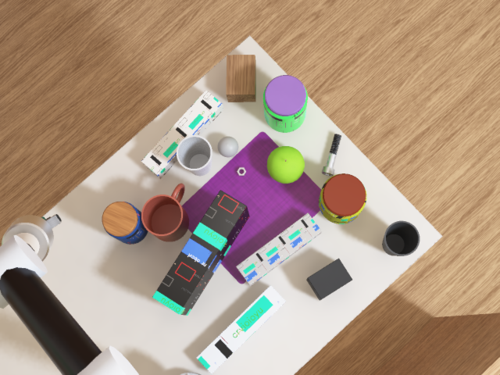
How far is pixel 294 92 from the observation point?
1527 mm

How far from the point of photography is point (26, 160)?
2.595 m

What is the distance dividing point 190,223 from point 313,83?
110.8cm

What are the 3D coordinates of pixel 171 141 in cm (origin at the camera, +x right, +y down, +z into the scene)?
(-15.8, -9.2, 161.6)

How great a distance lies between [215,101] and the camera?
162.7cm

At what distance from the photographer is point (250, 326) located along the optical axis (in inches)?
61.14

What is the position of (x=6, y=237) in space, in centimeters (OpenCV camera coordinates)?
(-40.2, 8.3, 132.6)

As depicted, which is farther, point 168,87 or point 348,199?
point 168,87

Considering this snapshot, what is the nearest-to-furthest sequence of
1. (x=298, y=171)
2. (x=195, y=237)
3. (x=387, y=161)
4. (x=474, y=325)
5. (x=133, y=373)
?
(x=133, y=373), (x=195, y=237), (x=298, y=171), (x=474, y=325), (x=387, y=161)

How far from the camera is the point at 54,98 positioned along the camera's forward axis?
2.628 meters

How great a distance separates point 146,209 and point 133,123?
1.098 metres

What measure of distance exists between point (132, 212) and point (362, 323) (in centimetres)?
117.7

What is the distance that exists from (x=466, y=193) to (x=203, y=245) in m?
1.303

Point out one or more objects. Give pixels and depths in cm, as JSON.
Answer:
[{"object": "box", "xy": [241, 330], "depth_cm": 155.3}, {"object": "jar", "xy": [124, 223], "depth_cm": 150.0}]

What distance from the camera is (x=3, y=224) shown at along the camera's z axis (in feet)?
8.404

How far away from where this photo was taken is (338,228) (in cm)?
161.5

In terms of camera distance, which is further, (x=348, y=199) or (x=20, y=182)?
(x=20, y=182)

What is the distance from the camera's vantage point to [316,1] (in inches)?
104.41
